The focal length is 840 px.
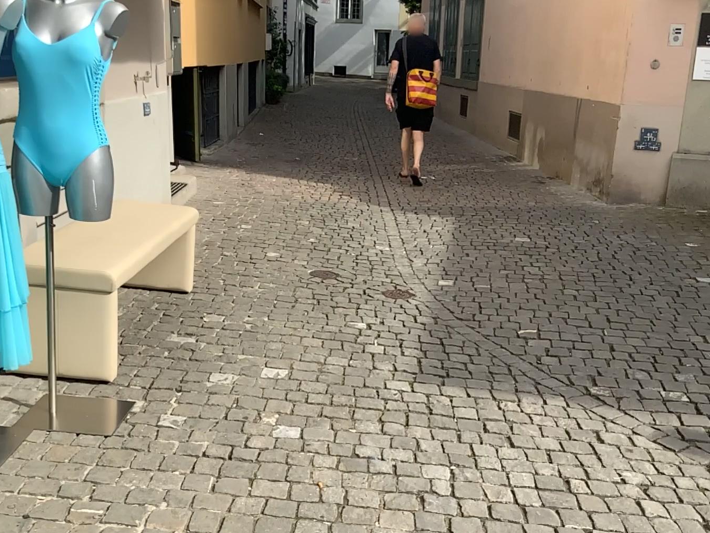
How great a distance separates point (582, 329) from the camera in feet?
15.0

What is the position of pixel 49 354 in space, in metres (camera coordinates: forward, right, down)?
(3.13, -1.14, 0.33)

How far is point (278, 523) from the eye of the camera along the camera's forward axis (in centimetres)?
249

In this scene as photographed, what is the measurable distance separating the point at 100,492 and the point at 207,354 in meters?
1.28

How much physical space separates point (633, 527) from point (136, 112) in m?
3.57

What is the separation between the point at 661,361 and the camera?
415 centimetres

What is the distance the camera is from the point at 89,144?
281 cm

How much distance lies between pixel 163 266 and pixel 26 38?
189 centimetres

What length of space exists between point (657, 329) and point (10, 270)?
340 cm

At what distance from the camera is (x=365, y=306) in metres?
4.77

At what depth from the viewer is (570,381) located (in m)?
3.86

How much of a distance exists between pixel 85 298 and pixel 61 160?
0.72 meters

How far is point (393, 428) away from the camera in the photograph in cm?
323

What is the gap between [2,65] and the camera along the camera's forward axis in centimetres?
273

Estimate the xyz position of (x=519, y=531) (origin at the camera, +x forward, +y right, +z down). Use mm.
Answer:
(2575, 509, 820)

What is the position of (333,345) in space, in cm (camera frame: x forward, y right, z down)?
(410, -10, 39)

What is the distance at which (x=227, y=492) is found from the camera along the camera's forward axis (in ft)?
8.68
